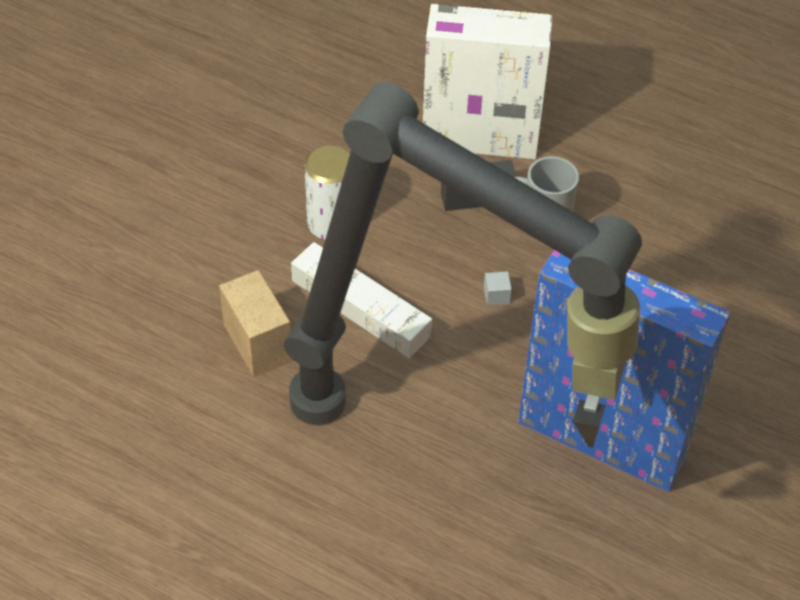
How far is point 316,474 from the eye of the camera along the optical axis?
185.0 centimetres

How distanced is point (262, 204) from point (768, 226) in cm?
68.7

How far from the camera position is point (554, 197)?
2.014 metres

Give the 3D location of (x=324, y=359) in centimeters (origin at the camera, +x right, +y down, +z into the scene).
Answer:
(-8.7, 6.8, 178.0)

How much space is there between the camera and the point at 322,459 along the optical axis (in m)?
1.863

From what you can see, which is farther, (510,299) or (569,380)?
(510,299)

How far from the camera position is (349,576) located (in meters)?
1.769

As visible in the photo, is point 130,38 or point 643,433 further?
point 130,38

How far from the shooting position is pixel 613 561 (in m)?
1.786

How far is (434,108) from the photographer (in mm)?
2111

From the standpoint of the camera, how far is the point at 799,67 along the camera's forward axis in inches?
90.14

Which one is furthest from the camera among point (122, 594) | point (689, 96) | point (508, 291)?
point (689, 96)

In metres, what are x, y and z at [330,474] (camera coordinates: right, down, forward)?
(-0.083, 0.208, 1.850)

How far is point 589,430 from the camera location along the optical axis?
5.156 feet

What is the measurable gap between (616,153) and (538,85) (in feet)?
0.620

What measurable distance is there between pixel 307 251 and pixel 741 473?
2.011 ft

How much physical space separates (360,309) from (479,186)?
0.540 metres
